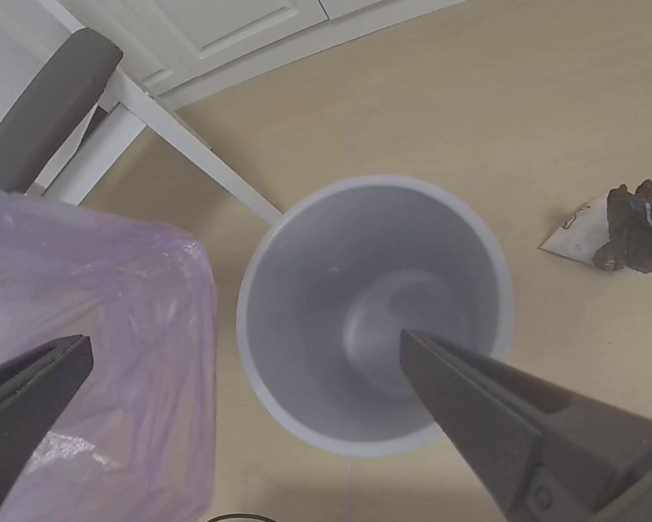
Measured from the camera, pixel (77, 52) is 28.1 centimeters away.
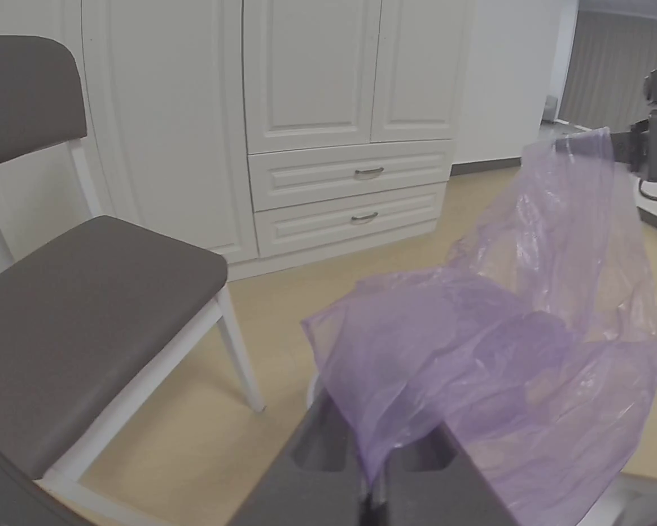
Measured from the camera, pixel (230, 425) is 64.4 centimeters away.
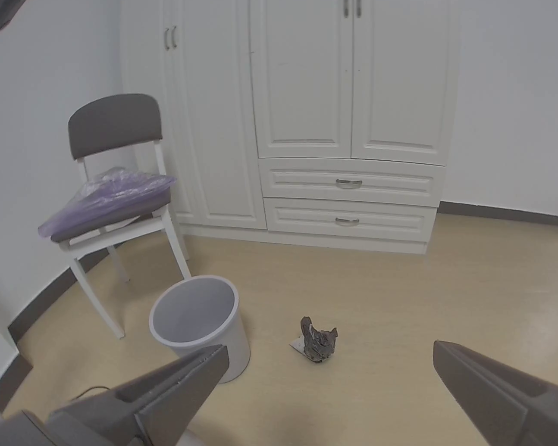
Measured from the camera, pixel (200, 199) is 120.3 centimeters away.
